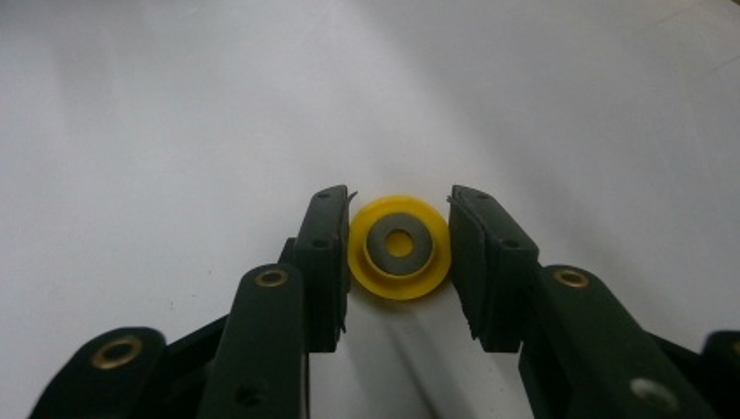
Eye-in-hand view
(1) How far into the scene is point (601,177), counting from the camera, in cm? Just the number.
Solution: 12.4
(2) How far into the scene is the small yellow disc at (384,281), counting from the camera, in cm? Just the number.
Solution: 8.8
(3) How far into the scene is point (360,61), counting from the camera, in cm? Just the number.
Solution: 15.1
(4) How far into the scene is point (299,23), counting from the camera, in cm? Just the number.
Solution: 16.2
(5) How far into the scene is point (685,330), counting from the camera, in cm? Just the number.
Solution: 10.0
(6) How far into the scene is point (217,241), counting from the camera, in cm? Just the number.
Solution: 11.4
